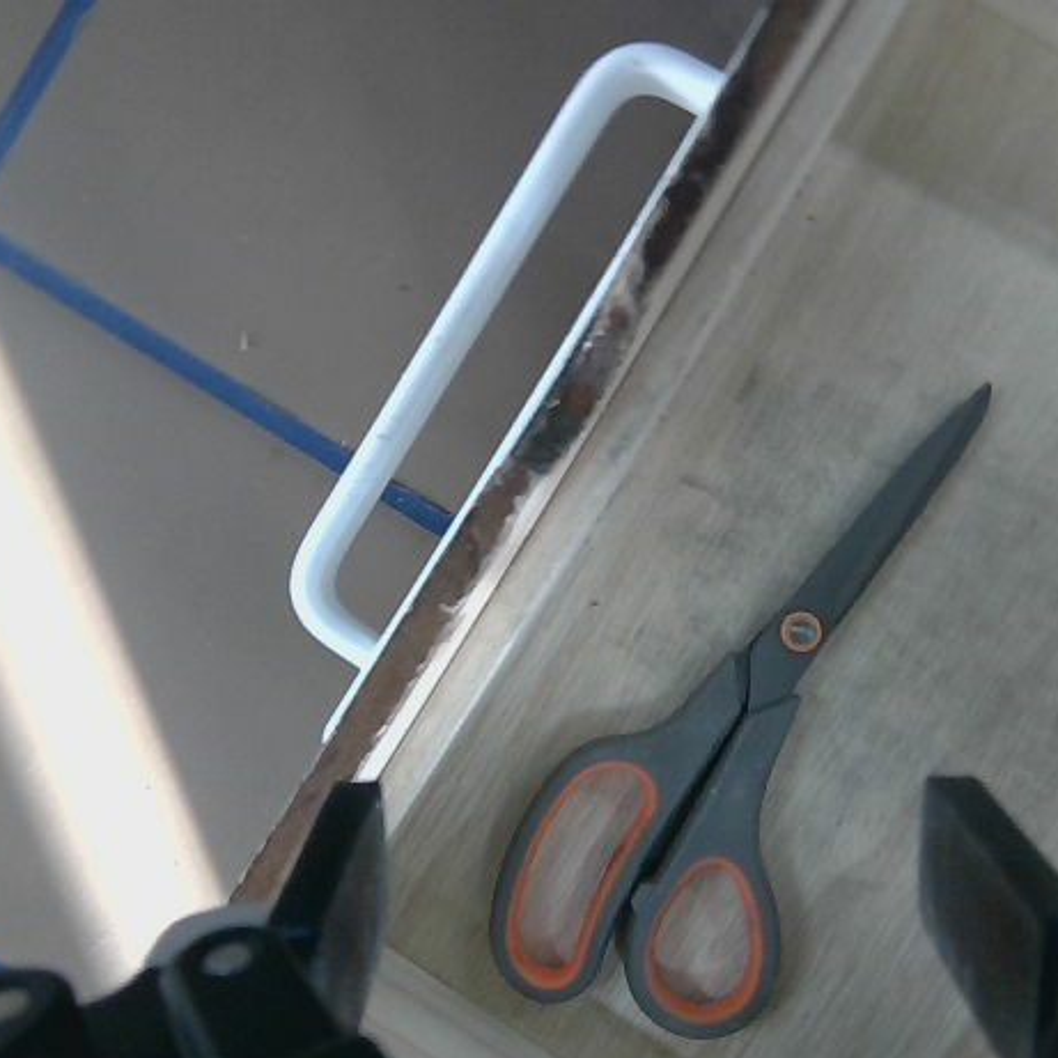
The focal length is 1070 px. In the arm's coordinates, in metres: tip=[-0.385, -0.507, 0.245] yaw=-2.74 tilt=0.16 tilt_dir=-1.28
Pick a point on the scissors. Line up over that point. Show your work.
Scissors: at (643, 820)
Where the gripper would land: (624, 669)
Error right in the picture ≈ 0.005 m
Error up in the picture ≈ -0.038 m
Picture right, in the arm's axes = (cos(yaw), sin(yaw)) = (cos(-2.74), sin(-2.74)) = (-0.920, -0.391)
Picture up, in the arm's axes = (-sin(yaw), cos(yaw)) = (0.391, -0.920)
Move = error right × picture right + error up × picture up = 0.005 × (-0.920, -0.391) + (-0.038) × (0.391, -0.920) = (-0.019, 0.033) m
New position = tip + move = (-0.385, -0.507) + (-0.019, 0.033) = (-0.404, -0.474) m
Length of the move = √((-0.019)² + 0.033²) = 0.038 m
Lined up already (within 0.02 m)? 0.038 ≥ 0.02, so no
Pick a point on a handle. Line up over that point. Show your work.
Handle: at (639, 69)
Where the gripper would land: (624, 669)
Error right in the picture ≈ 0.004 m
Error up in the picture ≈ 0.147 m
Picture right, in the arm's axes = (cos(yaw), sin(yaw)) = (cos(-2.74), sin(-2.74)) = (-0.920, -0.391)
Picture up, in the arm's axes = (-sin(yaw), cos(yaw)) = (0.391, -0.920)
Move = error right × picture right + error up × picture up = 0.004 × (-0.920, -0.391) + 0.147 × (0.391, -0.920) = (0.054, -0.137) m
New position = tip + move = (-0.385, -0.507) + (0.054, -0.137) = (-0.331, -0.644) m
Length of the move = √(0.054² + (-0.137)²) = 0.147 m
Lined up already (within 0.02 m)? 0.147 ≥ 0.02, so no
